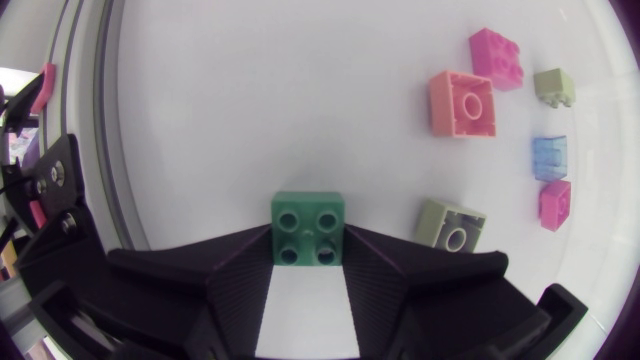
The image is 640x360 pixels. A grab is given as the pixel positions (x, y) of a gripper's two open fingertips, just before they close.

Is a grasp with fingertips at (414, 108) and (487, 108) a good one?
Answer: Yes

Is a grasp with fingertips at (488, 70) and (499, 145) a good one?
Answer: No

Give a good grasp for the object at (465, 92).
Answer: [[442, 61], [471, 155]]

